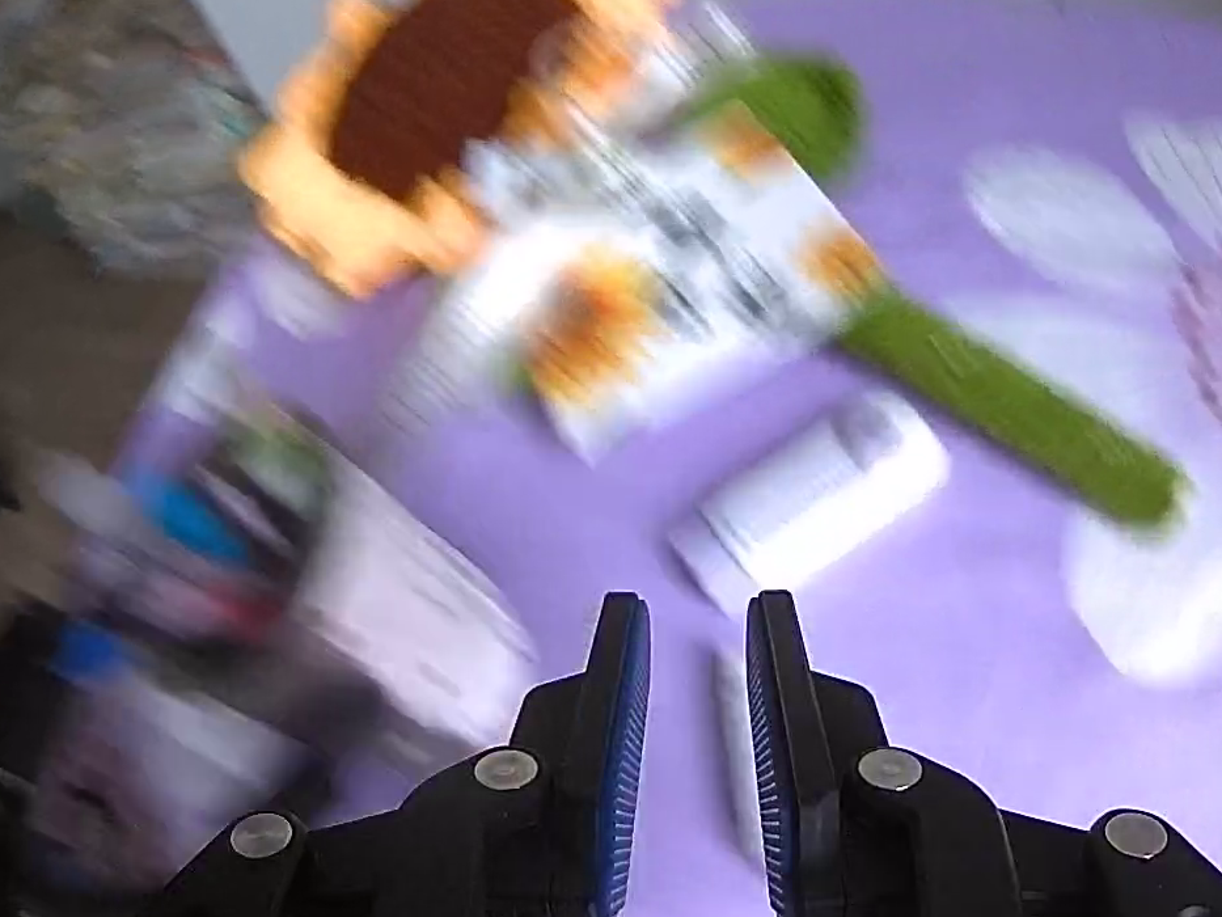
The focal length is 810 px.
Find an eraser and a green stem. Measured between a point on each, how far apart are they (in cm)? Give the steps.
Eraser: at (730, 743), depth ≈ 20.3 cm
Green stem: at (1011, 402), depth ≈ 21.7 cm
Offset across the image ≈ 12.1 cm
Depth offset = 21.7 − 20.3 = 1.4 cm
Straight-line distance = √(offset across the image² + depth offset²) = √(12.1² + 1.4²) = 12.2 cm
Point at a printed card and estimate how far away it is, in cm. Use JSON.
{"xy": [658, 284], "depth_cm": 25.5}
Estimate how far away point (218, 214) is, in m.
1.090
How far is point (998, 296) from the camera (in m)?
0.260
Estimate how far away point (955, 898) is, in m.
0.056
